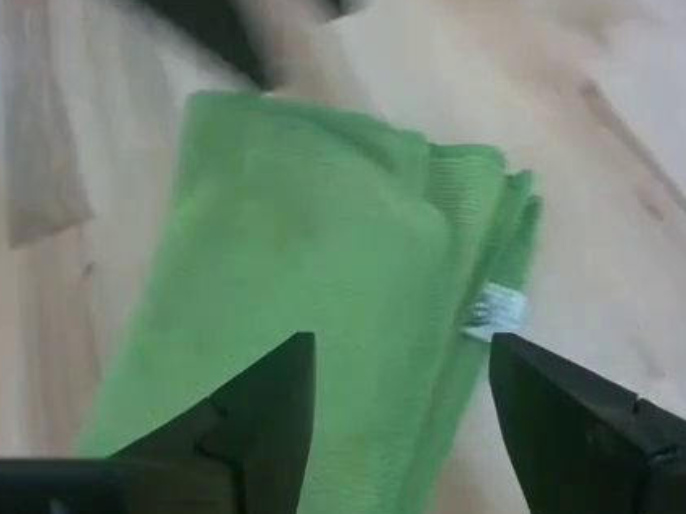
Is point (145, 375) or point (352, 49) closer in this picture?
point (145, 375)

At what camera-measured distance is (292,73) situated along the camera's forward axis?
0.833 ft

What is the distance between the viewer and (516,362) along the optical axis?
0.297 feet

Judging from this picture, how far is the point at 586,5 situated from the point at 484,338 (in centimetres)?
17.1

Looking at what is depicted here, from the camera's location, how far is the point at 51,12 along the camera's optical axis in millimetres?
307

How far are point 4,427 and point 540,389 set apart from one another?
0.20m

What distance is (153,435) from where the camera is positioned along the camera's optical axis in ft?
0.21

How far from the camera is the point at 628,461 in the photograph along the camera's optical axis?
0.06 m

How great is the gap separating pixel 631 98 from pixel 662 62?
0.02 meters

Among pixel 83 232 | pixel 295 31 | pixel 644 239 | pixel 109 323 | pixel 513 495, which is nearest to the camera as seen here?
pixel 513 495

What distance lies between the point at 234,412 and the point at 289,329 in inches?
4.04

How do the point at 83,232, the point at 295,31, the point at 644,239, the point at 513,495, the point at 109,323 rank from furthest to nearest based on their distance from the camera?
1. the point at 295,31
2. the point at 83,232
3. the point at 109,323
4. the point at 644,239
5. the point at 513,495

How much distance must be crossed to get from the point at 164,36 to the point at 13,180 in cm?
10.6

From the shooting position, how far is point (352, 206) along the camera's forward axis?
0.578ft

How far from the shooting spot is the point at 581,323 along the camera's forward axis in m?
0.18

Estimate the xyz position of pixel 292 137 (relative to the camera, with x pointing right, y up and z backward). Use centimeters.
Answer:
(-1.7, 4.2, -18.4)

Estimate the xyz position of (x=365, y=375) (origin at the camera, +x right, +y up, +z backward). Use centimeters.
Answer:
(0.7, -3.7, -16.4)

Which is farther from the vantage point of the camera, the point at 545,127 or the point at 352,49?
the point at 352,49

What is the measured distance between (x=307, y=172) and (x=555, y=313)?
3.91 inches

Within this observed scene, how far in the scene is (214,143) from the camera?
0.19m

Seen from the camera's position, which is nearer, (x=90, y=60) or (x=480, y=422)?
(x=480, y=422)

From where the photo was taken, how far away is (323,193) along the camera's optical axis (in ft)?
0.58

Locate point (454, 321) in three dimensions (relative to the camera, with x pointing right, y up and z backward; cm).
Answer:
(3.7, -2.2, -17.5)
